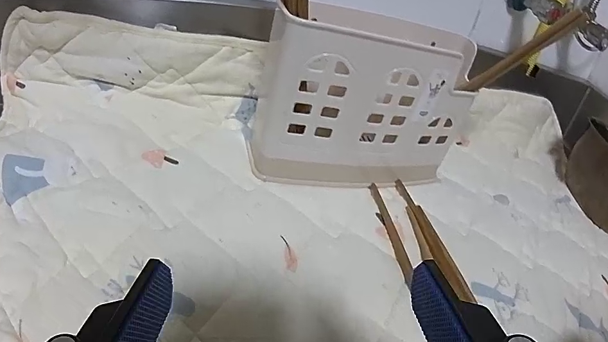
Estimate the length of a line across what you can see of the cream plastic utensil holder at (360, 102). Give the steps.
Real size ≈ 15.4 cm
Edge pixels: (349, 184), (381, 15)
Apparent size = √((381 − 349)² + (184 − 15)²) = 172 px
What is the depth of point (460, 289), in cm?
27.4
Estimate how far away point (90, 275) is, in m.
0.222
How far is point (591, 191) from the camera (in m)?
0.399
